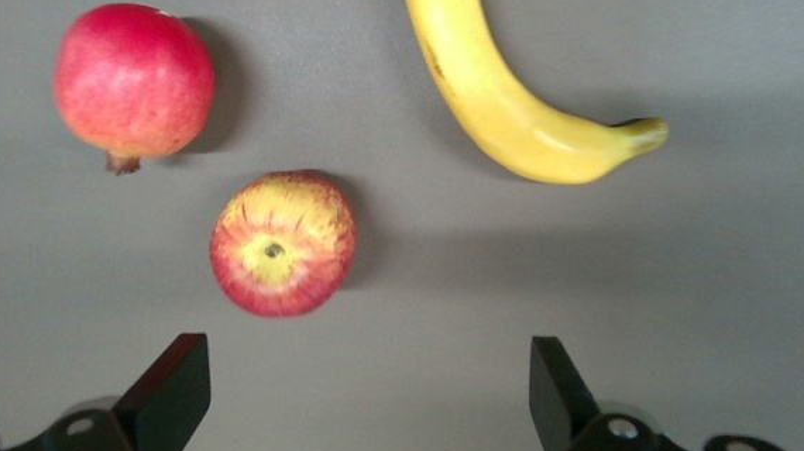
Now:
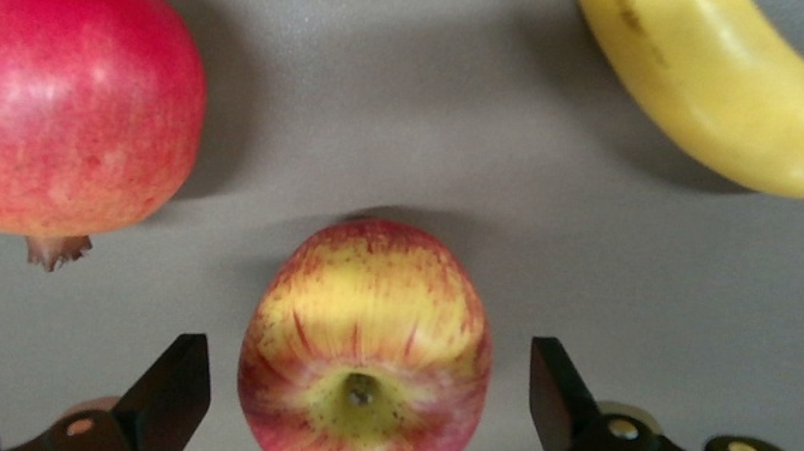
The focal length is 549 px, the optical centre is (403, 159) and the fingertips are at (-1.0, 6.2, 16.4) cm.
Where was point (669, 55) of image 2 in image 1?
[456, 91]
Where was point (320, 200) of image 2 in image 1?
[276, 162]
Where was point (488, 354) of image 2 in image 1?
[347, 243]
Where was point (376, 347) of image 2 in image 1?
[281, 224]
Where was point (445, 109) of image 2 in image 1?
[352, 114]
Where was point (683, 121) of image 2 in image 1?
[471, 130]
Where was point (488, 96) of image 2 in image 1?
[377, 110]
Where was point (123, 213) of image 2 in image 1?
[162, 145]
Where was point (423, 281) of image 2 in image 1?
[313, 197]
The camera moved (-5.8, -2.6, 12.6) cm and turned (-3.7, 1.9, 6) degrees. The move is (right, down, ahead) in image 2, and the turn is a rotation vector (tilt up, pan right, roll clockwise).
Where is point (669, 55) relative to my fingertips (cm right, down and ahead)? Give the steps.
Same point in image 1: (456, 91)
Lens distortion: small
With the camera's turn undone = (456, 91) rotated by (3.7, -1.9, -6) degrees = (429, 51)
Shift in x = 429 - 669 = -240 px
Pixels from centre = 429 - 403 = 26 px
Depth = (focal length * move right - pixels from centre * move ahead) / shift = (549 * (-5.8) - 26 * 12.6) / (-240) = (-3184.2 - 327.6) / (-240) = -3511.8 / (-240) = 14.6 cm
Right of the camera = (x - centre x) * depth / focal length = (669 - 403) * 14.6 / 549 = 7.1 cm
Down from the camera = (y - centre y) * depth / focal length = (55 - 159) * 14.6 / 549 = -2.8 cm
From the fingertips = (right, down, depth) - fingertips = (7.1, -2.8, 14.6) - (-1.0, 6.2, 16.4) = (8.1, -9.0, -1.8) cm
Between the fingers? no
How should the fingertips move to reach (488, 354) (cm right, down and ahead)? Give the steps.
Same point in image 1: (347, 243)
Lens distortion: small
With the camera's turn undone = (347, 243) rotated by (3.7, -1.9, -6) degrees = (336, 214)
Shift in x = 336 - 488 = -152 px
Pixels from centre = 336 - 403 = -67 px
Depth = (focal length * move right - pixels from centre * move ahead) / shift = (549 * (-5.8) - (-67) * 12.6) / (-152) = (-3184.2 - (-844.2)) / (-152) = -2340 / (-152) = 15.4 cm
Right of the camera = (x - centre x) * depth / focal length = (488 - 403) * 15.4 / 549 = 2.4 cm
Down from the camera = (y - centre y) * depth / focal length = (354 - 159) * 15.4 / 549 = 5.5 cm
From the fingertips = (right, down, depth) - fingertips = (2.4, 5.5, 15.4) - (-1.0, 6.2, 16.4) = (3.4, -0.7, -1.0) cm
Between the fingers? maybe
